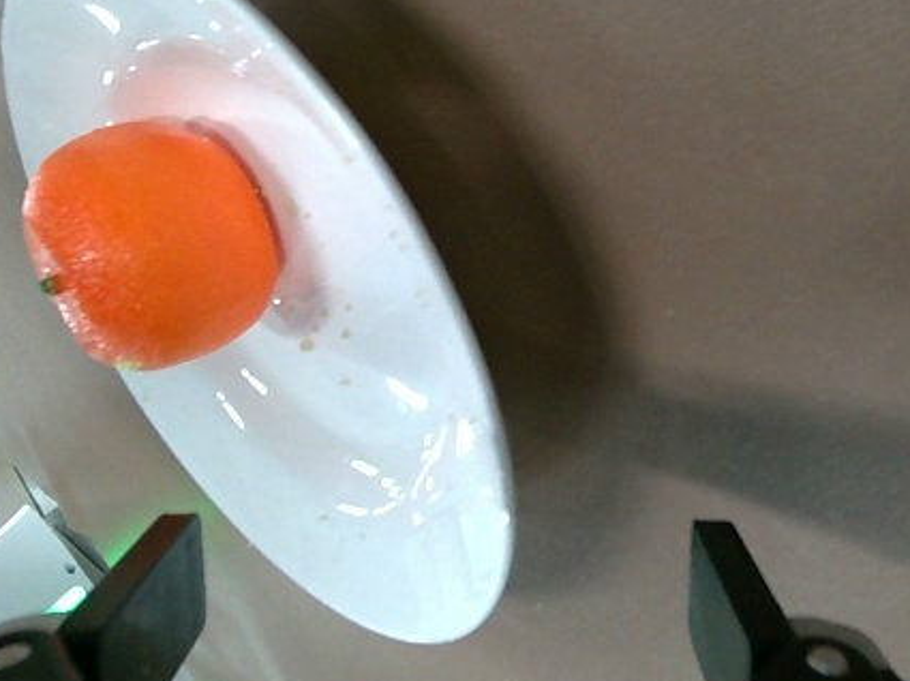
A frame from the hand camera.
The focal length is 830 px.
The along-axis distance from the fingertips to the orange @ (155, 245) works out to 2.1 in.
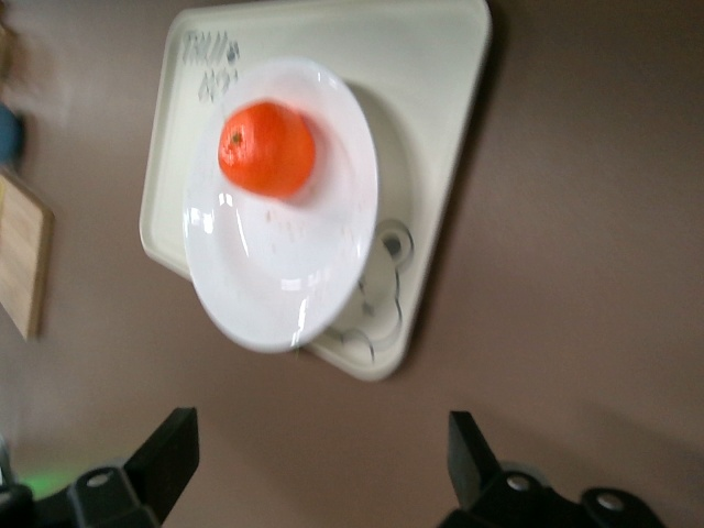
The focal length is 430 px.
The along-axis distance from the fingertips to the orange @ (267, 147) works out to 5.8 in.
